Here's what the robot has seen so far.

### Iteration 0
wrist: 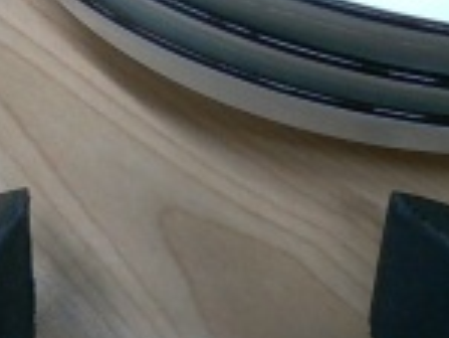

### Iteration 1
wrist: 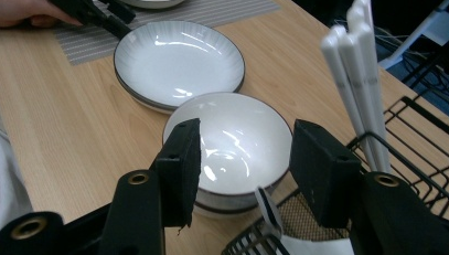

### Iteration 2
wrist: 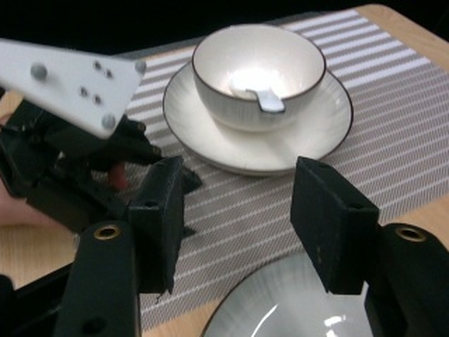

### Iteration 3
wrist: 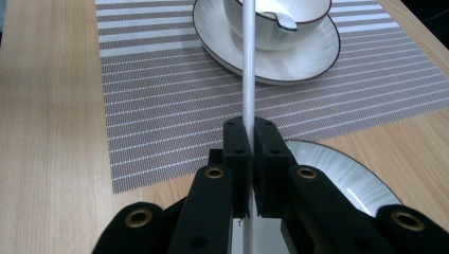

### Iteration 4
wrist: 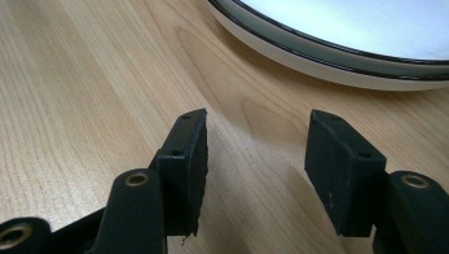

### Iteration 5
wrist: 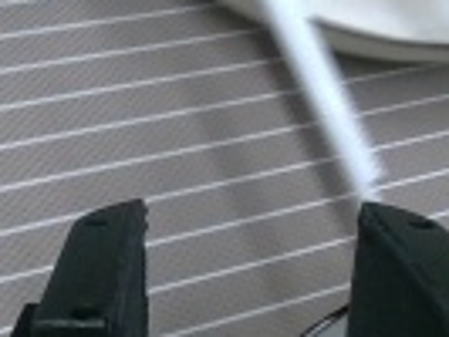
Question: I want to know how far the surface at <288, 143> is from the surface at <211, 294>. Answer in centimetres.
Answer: 5.5 cm

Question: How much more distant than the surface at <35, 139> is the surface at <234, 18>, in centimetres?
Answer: 4.1 cm

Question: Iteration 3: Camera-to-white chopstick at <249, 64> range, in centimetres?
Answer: 9.5 cm

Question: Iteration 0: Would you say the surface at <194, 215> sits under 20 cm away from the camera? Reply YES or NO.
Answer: YES

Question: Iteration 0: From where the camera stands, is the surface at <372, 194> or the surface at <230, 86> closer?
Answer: the surface at <230, 86>

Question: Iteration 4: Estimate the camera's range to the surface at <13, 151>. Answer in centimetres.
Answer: 11.6 cm

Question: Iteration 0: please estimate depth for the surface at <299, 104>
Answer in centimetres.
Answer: 9.5 cm

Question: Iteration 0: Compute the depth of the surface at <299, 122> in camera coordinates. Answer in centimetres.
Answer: 10.3 cm

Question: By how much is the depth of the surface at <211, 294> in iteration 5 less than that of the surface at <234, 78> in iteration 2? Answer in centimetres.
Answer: 12.4 cm

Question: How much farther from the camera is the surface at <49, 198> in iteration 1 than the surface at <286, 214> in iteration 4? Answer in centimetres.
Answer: 13.2 cm

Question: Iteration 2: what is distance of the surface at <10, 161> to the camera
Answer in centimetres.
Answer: 15.8 cm

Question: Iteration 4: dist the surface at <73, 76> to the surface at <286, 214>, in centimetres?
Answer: 11.6 cm

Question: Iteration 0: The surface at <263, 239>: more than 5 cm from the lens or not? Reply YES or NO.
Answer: YES

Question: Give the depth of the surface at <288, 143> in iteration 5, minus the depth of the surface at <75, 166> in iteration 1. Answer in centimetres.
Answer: -4.2 cm

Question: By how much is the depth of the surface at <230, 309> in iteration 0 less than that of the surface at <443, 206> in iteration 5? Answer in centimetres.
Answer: 11.0 cm

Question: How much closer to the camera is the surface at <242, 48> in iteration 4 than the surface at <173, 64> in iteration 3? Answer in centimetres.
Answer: 11.1 cm

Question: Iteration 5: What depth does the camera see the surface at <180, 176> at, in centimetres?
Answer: 20.3 cm

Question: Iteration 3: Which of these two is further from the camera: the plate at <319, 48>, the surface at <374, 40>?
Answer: the surface at <374, 40>

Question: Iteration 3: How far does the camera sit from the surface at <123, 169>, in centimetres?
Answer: 19.7 cm

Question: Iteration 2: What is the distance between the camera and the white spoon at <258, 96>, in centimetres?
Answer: 22.4 cm

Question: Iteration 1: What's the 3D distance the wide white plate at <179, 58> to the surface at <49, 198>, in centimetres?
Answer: 24.7 cm

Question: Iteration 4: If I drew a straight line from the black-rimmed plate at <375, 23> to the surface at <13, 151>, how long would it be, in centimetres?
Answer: 18.0 cm

